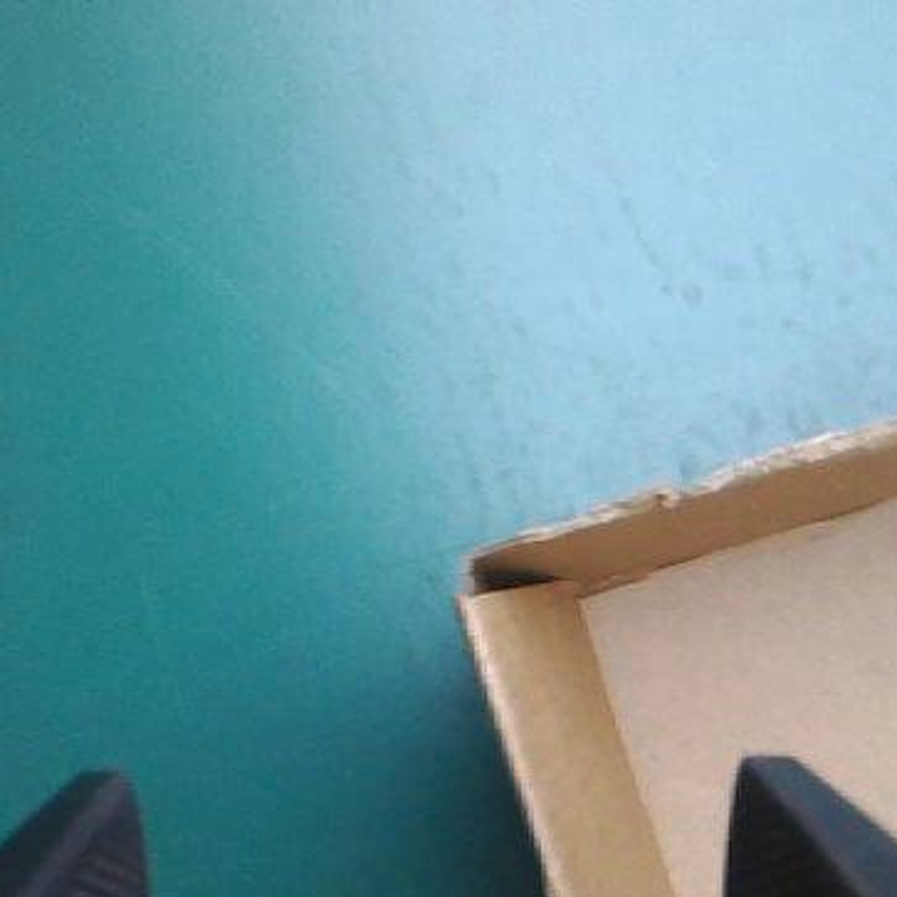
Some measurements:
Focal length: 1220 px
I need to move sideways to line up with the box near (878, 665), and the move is 10 cm right.
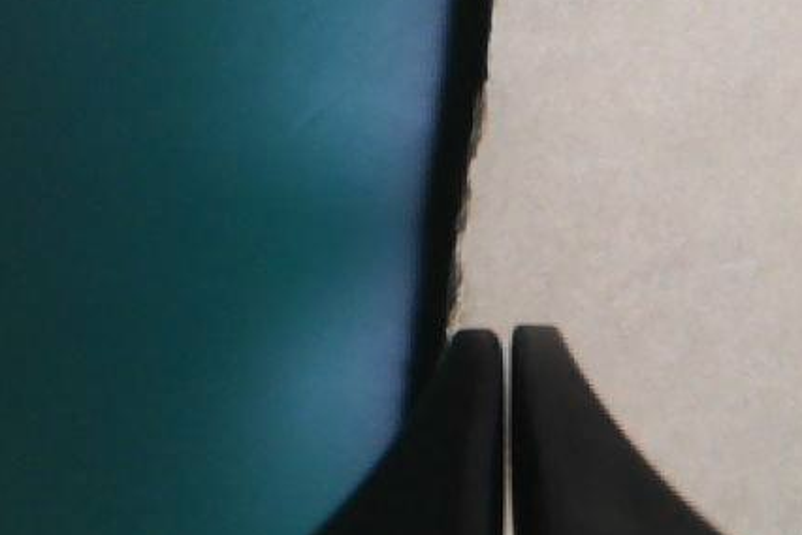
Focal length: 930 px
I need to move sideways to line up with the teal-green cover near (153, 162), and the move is 6 cm left.
